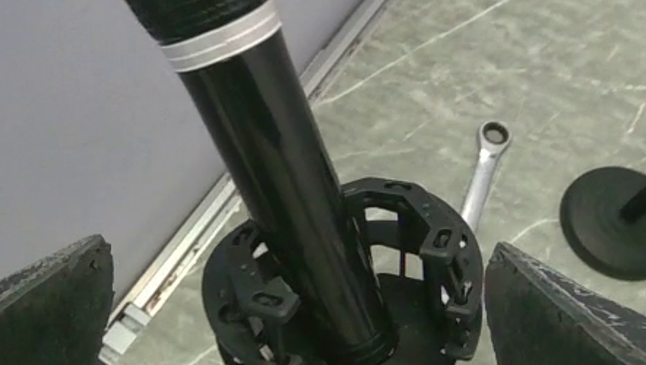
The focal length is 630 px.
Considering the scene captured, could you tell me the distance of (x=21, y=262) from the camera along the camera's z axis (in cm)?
41.8

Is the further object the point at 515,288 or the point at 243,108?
the point at 243,108

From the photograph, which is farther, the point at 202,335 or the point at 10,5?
the point at 202,335

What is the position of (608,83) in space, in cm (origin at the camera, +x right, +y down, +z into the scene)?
(29.8, -10.3, 65.2)

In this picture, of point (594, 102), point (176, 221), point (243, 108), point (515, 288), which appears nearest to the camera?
point (515, 288)

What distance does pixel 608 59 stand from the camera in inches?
26.23

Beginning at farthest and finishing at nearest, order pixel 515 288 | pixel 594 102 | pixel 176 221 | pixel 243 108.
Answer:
pixel 594 102 > pixel 176 221 > pixel 243 108 > pixel 515 288

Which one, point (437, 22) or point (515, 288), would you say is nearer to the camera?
point (515, 288)

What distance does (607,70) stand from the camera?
660mm

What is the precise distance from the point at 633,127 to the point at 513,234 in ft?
0.59

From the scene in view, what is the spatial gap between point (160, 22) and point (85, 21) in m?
0.20

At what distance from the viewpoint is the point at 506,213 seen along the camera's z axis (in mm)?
582

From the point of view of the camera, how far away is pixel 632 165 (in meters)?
0.61

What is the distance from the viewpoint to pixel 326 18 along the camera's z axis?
0.67 meters

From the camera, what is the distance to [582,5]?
70.0cm

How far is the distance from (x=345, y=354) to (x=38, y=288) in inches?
5.73

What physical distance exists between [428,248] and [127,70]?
263 mm

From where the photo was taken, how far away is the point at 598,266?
555mm

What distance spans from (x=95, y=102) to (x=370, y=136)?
0.946ft

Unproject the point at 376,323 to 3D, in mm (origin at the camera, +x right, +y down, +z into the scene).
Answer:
(20, 53, 238)

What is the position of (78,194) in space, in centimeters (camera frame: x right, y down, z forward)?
(-16.9, 0.9, 43.6)

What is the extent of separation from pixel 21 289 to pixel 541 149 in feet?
1.89

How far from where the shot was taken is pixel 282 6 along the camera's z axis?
0.56 meters
